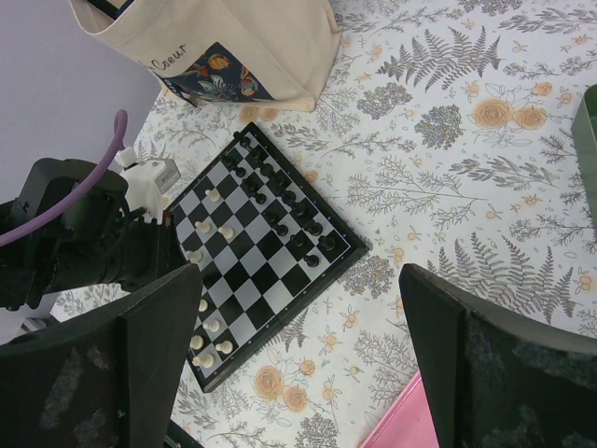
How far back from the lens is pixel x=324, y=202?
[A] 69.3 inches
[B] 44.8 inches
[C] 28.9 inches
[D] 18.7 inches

D

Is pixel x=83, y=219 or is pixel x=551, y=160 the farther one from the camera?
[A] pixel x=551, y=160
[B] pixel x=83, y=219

A

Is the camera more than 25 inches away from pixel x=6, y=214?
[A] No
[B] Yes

A

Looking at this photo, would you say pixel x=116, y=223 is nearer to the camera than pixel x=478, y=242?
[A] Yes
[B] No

A

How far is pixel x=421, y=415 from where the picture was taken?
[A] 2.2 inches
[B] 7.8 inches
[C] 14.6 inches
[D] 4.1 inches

C

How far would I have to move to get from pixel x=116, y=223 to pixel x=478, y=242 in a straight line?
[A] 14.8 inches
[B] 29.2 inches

A

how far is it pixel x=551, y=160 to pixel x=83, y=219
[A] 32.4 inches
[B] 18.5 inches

B

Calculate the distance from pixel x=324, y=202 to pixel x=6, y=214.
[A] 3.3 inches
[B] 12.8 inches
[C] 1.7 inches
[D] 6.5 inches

B

